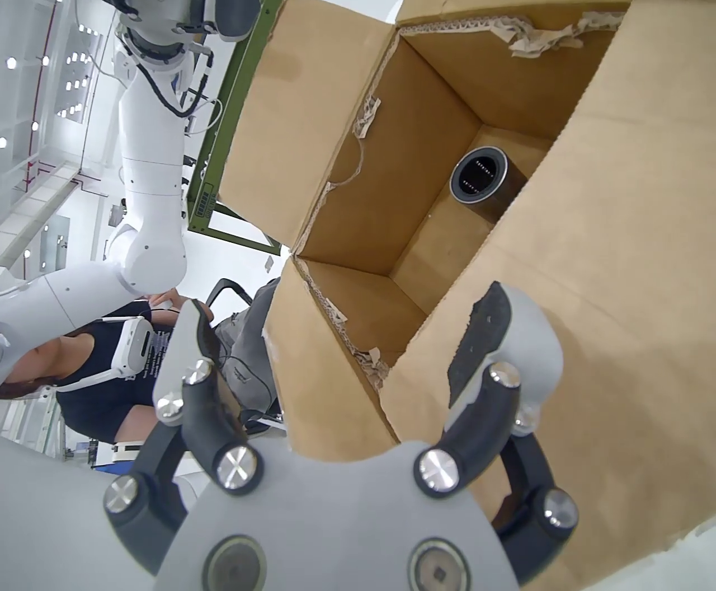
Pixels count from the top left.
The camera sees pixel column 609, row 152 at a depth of 8.5 centimeters.
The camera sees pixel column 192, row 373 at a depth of 7.8 centimeters.
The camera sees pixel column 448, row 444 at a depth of 6.1 centimeters.
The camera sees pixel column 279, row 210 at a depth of 28.4 centimeters.
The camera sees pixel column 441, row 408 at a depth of 12.7 centimeters.
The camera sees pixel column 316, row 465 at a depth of 5.8 centimeters.
